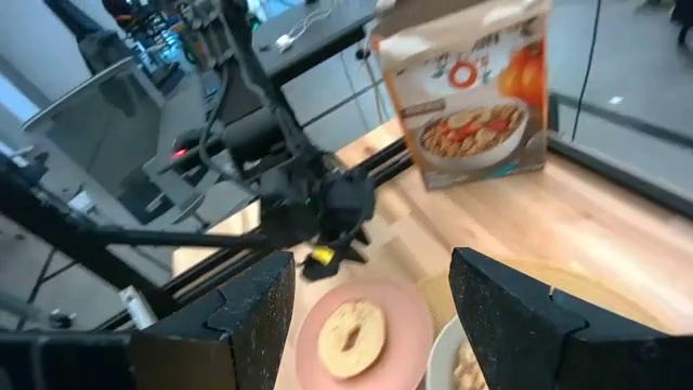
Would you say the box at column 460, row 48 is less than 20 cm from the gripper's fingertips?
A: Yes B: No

B: No

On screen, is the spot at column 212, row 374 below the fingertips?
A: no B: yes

B: yes

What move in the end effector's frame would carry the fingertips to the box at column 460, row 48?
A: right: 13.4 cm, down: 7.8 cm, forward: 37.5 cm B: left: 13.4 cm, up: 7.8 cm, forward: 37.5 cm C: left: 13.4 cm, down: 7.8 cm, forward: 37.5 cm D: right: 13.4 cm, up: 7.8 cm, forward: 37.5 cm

D: right: 13.4 cm, up: 7.8 cm, forward: 37.5 cm

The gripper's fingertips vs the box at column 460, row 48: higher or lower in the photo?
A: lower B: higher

A: lower

